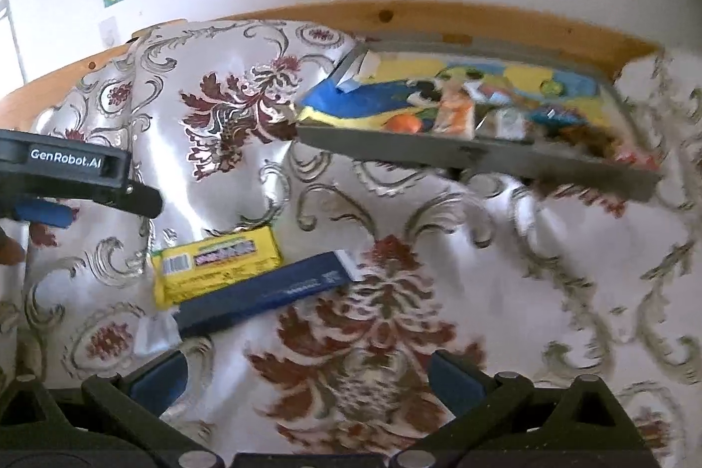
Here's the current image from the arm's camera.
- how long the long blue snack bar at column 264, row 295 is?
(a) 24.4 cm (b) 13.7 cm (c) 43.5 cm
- b
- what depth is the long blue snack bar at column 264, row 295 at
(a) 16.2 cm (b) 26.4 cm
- b
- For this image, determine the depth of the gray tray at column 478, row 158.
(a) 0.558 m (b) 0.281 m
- b
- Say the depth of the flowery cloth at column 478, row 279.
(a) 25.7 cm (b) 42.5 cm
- a
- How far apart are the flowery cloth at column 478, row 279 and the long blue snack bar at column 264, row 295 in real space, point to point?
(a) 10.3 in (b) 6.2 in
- b
